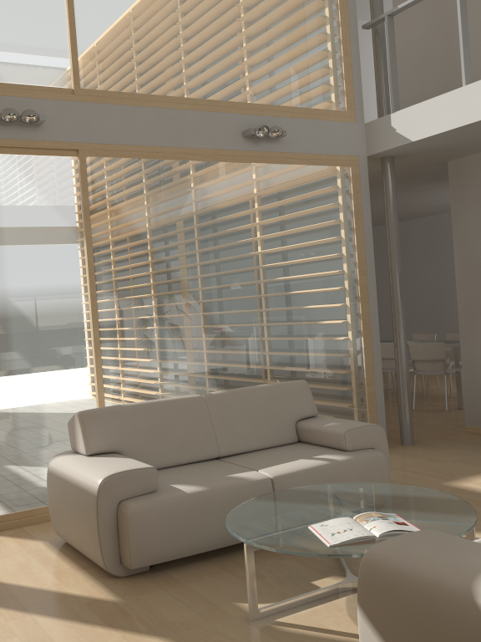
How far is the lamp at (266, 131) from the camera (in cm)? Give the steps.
Edges: (242, 132), (285, 131)
Real span ≈ 36.0 cm
Span in pixels = √((285 − 242)² + (132 − 131)²) = 43 px
Focal length ≈ 740 px
Distance = focal length × real span ÷ span in pixels = 740 × 36.0 ÷ 43 = 619.5 cm
